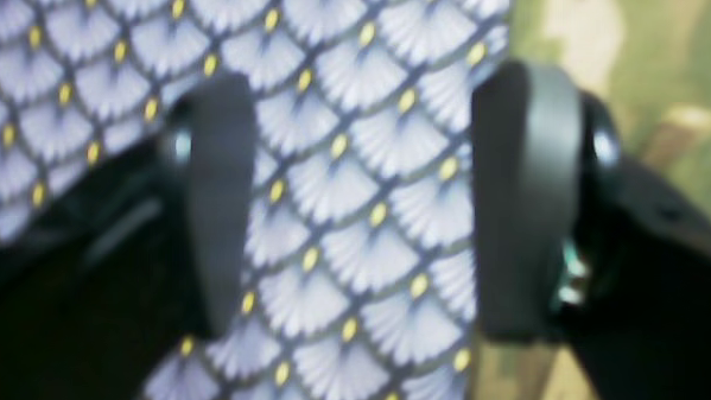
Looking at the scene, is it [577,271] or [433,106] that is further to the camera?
[433,106]

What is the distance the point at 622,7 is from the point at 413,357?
134 mm

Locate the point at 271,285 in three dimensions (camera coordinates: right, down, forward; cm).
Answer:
(-3.0, 3.0, 23.2)

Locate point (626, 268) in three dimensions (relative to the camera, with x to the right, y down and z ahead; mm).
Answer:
(35, 9, 83)

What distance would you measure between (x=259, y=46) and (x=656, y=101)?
0.139 meters

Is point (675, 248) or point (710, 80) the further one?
point (710, 80)

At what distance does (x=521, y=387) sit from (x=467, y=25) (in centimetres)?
12.1

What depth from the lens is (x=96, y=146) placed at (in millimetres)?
253

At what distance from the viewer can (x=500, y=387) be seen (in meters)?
0.209

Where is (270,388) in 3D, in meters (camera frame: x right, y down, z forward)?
(-0.030, 0.065, 0.231)

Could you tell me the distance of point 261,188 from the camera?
235 millimetres

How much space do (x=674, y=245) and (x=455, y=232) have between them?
14.4 centimetres

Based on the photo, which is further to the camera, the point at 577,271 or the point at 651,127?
the point at 651,127

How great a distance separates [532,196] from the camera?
89 millimetres

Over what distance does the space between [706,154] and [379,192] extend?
10.4cm

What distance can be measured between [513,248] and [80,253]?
0.057 m

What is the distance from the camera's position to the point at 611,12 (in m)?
0.205

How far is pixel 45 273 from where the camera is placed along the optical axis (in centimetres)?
7.2

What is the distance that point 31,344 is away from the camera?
0.067 metres

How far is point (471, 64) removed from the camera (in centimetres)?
21.8

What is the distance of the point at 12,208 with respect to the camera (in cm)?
25.9
